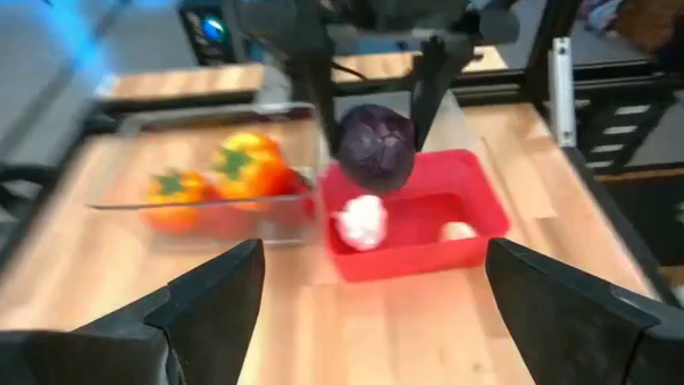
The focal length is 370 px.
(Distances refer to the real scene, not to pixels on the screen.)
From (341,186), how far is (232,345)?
1.183 ft

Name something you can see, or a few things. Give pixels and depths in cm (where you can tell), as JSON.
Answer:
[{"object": "clear tray", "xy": [202, 201]}, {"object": "ball", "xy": [374, 148], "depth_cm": 24.5}, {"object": "red tray", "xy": [413, 226], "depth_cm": 44.4}]

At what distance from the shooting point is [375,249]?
42.4 cm

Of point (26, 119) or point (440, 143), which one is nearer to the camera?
point (440, 143)

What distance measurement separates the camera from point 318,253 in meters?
0.426

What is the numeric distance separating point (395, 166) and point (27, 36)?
3.782m

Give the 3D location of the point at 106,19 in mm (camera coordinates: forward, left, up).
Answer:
(2960, 1911, 1400)

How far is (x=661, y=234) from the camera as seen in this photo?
4.622ft

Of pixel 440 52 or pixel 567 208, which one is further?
pixel 567 208

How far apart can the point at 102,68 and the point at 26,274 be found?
2552mm

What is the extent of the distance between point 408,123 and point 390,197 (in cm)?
21.6

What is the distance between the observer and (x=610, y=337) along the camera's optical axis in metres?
0.062

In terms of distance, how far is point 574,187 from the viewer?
0.469m

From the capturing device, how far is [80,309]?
0.395m

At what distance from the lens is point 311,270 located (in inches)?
16.19

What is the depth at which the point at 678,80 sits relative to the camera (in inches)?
22.63

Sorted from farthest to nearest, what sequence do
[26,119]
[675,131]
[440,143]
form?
[26,119] → [675,131] → [440,143]

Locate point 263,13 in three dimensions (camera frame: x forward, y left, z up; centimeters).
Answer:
(20.5, 4.4, 10.0)
